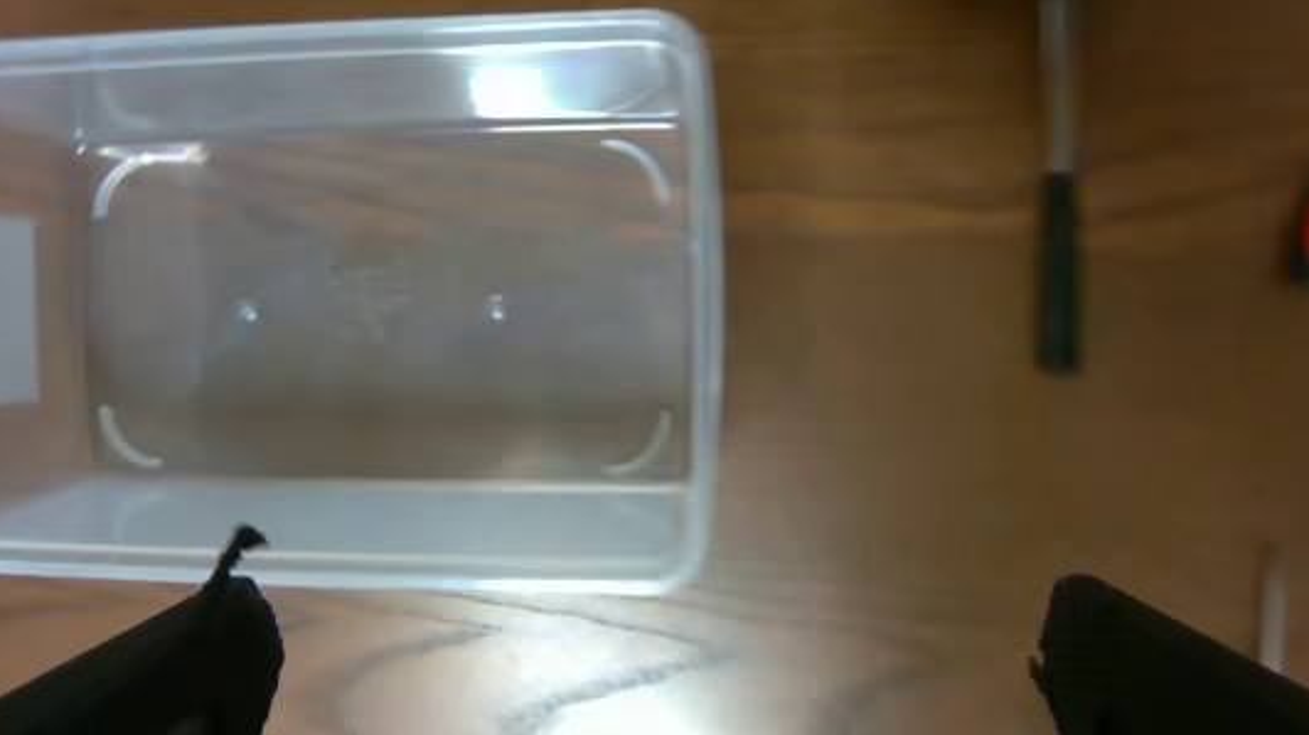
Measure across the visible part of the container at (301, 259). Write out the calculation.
Physical size: about 18.7 cm
Opposite edges: (296, 25), (296, 583)
Apparent size = 583 - 25 = 558 px
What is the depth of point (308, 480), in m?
0.372
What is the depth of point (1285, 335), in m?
0.321
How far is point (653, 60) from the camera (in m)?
0.270
